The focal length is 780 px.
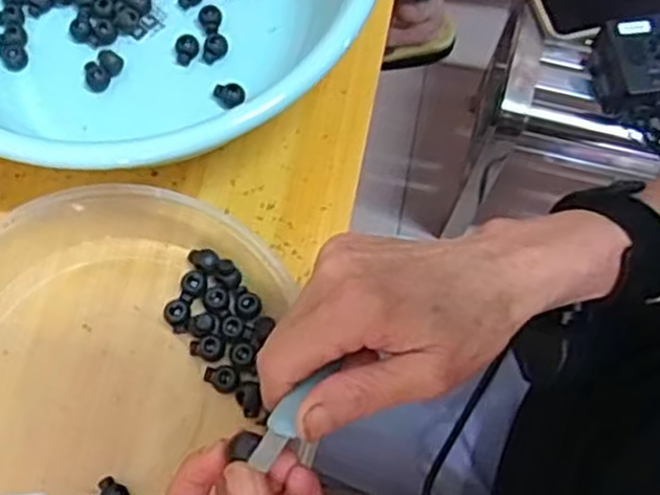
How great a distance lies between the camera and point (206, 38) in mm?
507

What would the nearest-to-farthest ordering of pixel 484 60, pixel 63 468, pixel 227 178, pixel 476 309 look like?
pixel 476 309 → pixel 63 468 → pixel 227 178 → pixel 484 60

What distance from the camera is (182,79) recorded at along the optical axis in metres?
0.50

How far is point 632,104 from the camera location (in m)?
0.73

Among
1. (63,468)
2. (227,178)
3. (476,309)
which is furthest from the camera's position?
(227,178)

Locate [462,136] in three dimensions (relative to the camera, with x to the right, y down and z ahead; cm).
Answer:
(17.1, -14.7, 105.4)

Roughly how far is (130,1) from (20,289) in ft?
0.68

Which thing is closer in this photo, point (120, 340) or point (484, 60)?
point (120, 340)

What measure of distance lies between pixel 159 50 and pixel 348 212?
0.17 meters

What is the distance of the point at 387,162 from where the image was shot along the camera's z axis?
104.2 centimetres

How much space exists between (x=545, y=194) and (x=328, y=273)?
0.79 metres

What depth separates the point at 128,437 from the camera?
0.42 m

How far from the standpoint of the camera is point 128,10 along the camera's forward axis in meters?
0.51

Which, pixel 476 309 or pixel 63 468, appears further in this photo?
pixel 63 468

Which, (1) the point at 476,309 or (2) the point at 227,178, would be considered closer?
(1) the point at 476,309

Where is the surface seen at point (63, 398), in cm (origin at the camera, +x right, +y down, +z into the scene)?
(-15.3, 8.6, 42.9)

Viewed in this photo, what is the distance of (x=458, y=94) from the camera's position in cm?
110.4

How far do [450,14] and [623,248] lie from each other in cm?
81.5

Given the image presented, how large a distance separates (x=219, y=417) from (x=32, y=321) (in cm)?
12.7

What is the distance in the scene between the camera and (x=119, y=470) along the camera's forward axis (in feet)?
1.35

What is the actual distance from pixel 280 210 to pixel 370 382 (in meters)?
0.20

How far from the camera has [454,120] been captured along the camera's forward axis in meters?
1.07

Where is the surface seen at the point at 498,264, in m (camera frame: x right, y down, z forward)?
(0.067, 0.007, 0.327)
